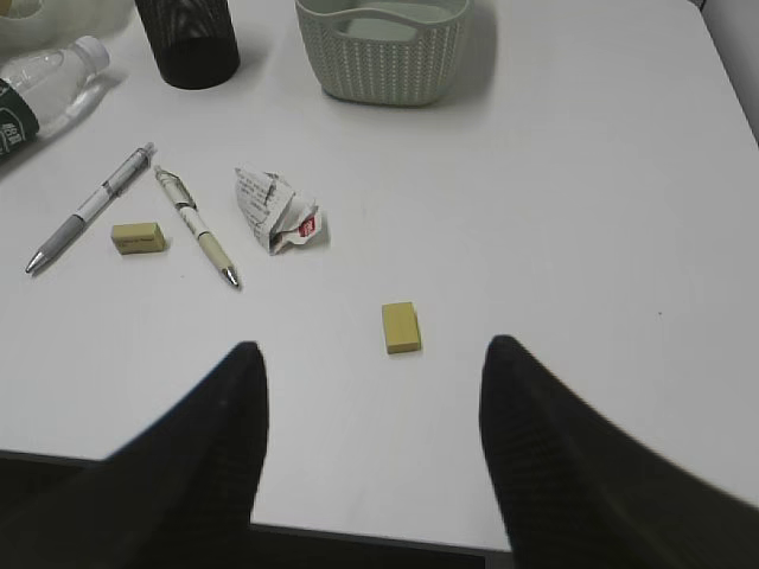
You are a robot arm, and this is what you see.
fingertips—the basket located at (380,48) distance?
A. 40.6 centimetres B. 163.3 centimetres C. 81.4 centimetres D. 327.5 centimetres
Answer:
A
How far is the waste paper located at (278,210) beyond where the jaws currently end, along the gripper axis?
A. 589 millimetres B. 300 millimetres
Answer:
B
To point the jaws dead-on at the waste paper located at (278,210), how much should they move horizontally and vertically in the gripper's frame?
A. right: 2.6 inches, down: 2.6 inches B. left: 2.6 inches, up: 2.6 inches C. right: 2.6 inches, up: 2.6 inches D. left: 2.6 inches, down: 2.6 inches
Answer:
D
